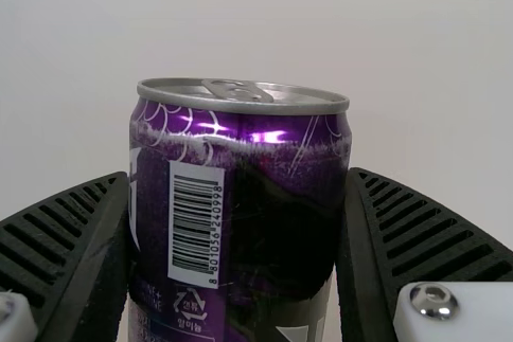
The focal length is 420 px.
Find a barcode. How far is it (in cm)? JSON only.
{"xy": [197, 225], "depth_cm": 8.9}
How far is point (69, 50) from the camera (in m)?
0.216
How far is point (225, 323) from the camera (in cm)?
9.4
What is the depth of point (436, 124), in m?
0.252
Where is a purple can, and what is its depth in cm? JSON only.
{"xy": [265, 154], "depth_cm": 8.6}
